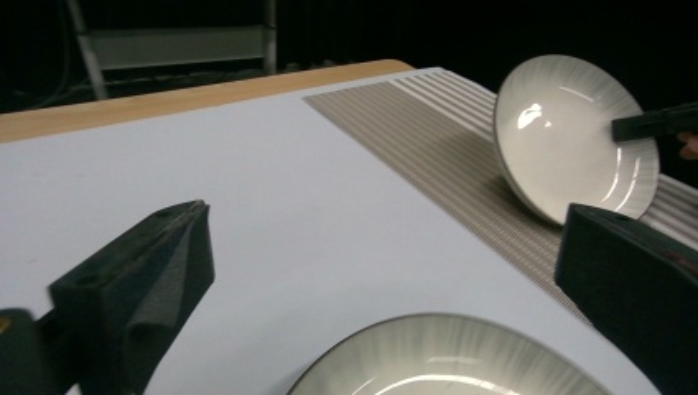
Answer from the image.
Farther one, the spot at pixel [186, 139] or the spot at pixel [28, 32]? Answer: the spot at pixel [28, 32]
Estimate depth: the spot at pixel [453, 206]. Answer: ~12.9 inches
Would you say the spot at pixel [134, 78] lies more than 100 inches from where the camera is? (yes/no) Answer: no
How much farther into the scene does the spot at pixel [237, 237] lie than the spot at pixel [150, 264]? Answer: ~7.8 inches
